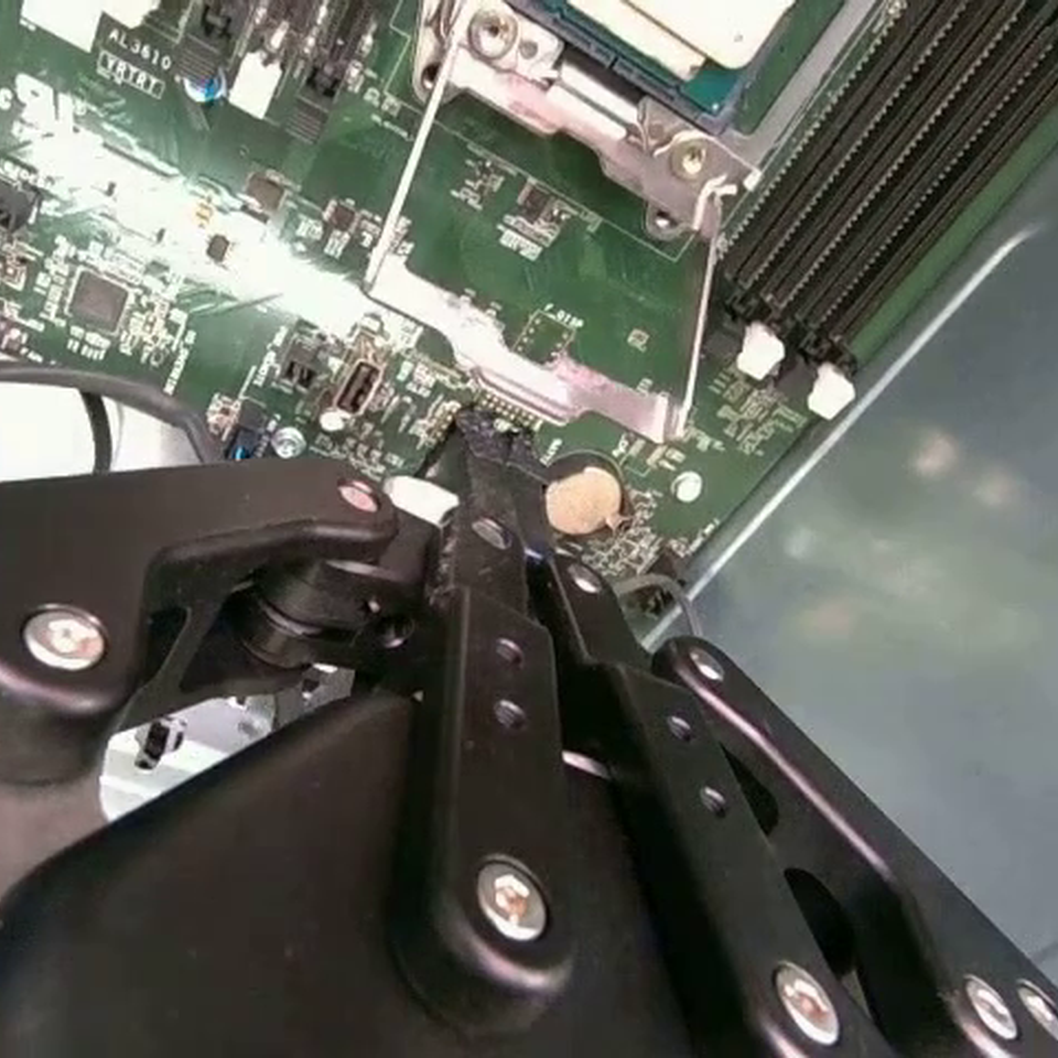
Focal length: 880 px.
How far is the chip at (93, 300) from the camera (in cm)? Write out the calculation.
Physical size ~ 1.1 cm
Endpoints: (73, 293), (123, 310)
Apparent size = sqrt((123 - 73)**2 + (310 - 293)**2) = 53 px
Depth = focal length * physical size / apparent size = 880 * 1.1 / 53 = 18.3 cm
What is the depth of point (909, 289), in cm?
19.3
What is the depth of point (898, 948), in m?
0.085
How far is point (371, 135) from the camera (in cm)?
17.4
